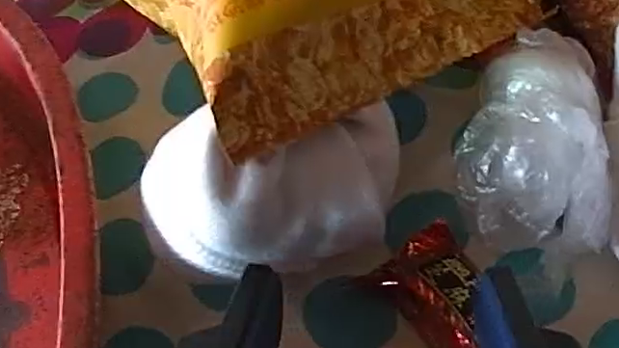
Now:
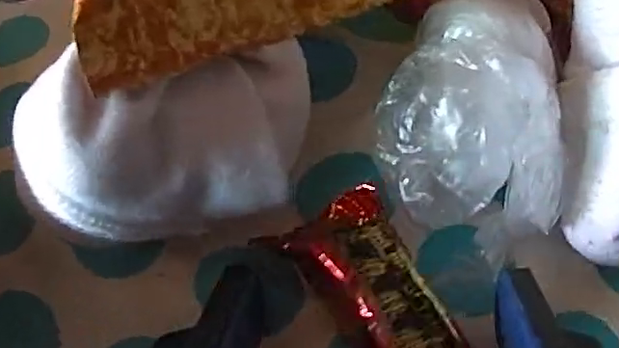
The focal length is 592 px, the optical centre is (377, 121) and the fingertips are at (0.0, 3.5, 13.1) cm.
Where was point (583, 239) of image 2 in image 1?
out of view
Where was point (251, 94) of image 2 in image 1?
[353, 150]
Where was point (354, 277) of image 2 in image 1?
[446, 304]
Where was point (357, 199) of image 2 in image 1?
[431, 233]
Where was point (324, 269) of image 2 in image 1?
[416, 297]
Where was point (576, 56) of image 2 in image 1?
[618, 98]
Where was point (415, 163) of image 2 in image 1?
[490, 201]
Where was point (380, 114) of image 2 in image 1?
[458, 160]
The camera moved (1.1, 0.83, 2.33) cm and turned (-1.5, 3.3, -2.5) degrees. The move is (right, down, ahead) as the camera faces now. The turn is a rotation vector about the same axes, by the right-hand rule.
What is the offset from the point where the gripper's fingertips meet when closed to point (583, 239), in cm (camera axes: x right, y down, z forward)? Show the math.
Match in image 1: out of view, so can't triangulate
Estimated depth ≈ 12.6 cm
Right of the camera ≈ 4.7 cm
Down from the camera ≈ 2.7 cm
Offset = (right, down, depth) − fingertips = (4.7, 2.7, 12.6) − (0.0, 3.5, 13.1) = (4.7, -0.8, -0.5) cm
If I closed now, would that point be between the fingertips? maybe
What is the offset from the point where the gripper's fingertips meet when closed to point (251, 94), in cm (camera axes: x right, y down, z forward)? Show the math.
Match in image 1: (353, 150)
Lens distortion: small
With the camera's turn undone = (353, 150) rotated by (1.5, -3.3, 2.5) degrees = (318, 133)
Shift in x = 318 − 251 = 67 px
Pixels from centre = 318 − 377 = -59 px
Depth = (focal length × move right − pixels from centre × move ahead) / shift = (592 × 1.1 − (-59) × 2.33) / 67 = (651.2 − (-137.47)) / 67 = 788.67 / 67 = 11.8 cm
Right of the camera = (x − centre x) × depth / focal length = (251 − 377) × 11.8 / 592 = -2.5 cm
Down from the camera = (y − centre y) × depth / focal length = (94 − 121) × 11.8 / 592 = -0.5 cm
Offset = (right, down, depth) − fingertips = (-2.5, -0.5, 11.8) − (0.0, 3.5, 13.1) = (-2.5, -4.0, -1.3) cm
If I closed now, would that point be between the fingertips? no
